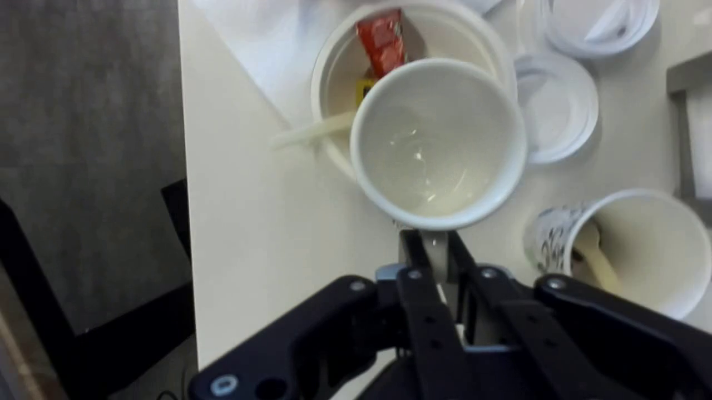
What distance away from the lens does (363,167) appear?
15.4 centimetres

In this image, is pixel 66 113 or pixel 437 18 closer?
pixel 437 18

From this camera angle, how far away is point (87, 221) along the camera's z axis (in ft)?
4.019

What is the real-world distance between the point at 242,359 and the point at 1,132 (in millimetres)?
1561

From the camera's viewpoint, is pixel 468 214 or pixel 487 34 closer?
pixel 468 214

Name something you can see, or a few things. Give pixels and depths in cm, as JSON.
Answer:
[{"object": "white bowl", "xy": [340, 77], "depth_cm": 31.6}, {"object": "patterned paper cup", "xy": [642, 244], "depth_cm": 29.6}]

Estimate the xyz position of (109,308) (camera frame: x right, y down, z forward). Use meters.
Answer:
(-0.758, 0.322, 1.238)

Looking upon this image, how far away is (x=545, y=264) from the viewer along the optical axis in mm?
311

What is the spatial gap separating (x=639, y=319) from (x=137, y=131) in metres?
1.337

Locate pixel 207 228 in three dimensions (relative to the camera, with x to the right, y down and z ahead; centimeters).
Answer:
(-13.4, 2.3, 35.9)

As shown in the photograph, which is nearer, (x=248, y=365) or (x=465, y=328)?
(x=248, y=365)

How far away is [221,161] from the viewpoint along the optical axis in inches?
13.99

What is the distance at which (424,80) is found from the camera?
6.04 inches

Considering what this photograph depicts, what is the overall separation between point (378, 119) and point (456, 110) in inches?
1.25

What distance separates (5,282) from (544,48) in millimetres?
610

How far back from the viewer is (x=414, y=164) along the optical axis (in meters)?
0.182

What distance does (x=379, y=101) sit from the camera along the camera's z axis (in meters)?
0.154

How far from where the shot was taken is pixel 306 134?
0.349 meters
